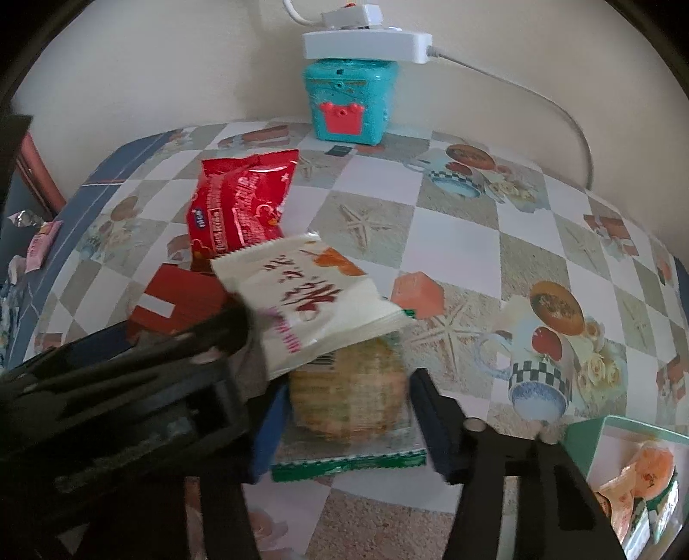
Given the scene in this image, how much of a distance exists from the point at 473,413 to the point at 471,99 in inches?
11.71

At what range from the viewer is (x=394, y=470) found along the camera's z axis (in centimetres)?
10.4

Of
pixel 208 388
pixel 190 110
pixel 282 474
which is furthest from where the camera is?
pixel 190 110

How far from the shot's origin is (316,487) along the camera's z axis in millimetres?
101

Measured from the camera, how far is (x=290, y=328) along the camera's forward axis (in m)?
0.10

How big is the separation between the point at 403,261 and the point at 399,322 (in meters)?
0.07

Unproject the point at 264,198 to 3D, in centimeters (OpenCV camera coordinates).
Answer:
(-5.1, -6.3, 14.5)

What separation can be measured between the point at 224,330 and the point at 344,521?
0.334 ft

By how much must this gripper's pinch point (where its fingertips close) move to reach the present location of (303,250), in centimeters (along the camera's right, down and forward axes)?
(-2.4, -6.4, 0.2)

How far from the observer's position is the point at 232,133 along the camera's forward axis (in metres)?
0.27

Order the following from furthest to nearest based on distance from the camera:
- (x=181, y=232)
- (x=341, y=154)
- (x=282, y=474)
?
(x=341, y=154) > (x=181, y=232) > (x=282, y=474)

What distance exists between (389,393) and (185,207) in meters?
0.23

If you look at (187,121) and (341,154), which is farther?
(187,121)

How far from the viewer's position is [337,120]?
21.0 cm

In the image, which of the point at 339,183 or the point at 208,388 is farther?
the point at 339,183

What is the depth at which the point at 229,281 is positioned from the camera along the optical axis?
11.9 cm

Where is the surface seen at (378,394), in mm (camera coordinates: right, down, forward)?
(12, 37, 103)

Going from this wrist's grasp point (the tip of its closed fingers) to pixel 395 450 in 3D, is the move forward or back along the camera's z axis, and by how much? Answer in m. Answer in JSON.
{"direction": "back", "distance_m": 0.025}

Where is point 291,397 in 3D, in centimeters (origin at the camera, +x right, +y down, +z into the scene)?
(-2.4, 3.9, 10.3)

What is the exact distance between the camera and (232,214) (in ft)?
0.43

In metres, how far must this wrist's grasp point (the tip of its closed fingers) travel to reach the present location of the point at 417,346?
0.04

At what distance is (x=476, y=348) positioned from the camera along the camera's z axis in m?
0.13

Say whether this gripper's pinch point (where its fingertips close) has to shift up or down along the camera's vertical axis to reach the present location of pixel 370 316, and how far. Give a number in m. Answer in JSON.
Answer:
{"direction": "up", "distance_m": 0.031}

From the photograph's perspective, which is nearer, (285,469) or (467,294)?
(285,469)

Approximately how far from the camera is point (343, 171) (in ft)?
0.68

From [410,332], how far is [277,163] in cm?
12.7

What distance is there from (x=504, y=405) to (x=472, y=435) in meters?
0.07
